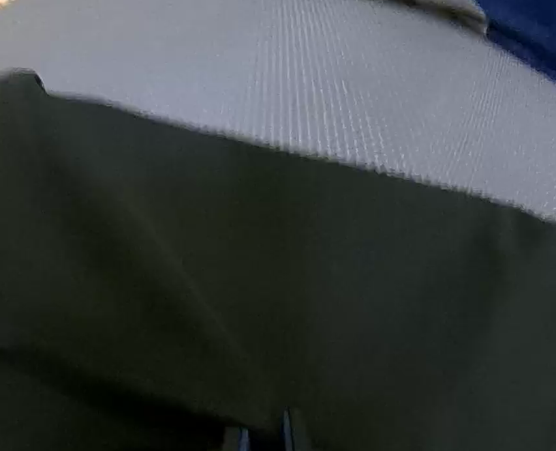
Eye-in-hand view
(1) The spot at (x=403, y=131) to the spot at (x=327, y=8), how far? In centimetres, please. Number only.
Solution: 19.7
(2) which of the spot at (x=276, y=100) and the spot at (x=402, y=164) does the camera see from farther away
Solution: spot at (x=276, y=100)
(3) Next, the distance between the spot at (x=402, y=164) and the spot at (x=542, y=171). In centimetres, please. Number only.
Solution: 10.4
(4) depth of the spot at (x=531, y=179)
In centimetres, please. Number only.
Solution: 21.5
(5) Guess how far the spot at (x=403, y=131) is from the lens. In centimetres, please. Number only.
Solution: 23.0
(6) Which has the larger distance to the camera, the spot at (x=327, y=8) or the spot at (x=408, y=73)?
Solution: spot at (x=327, y=8)
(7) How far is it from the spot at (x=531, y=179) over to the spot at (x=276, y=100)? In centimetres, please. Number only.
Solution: 16.5
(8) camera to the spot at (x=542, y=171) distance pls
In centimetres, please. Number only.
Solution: 22.1
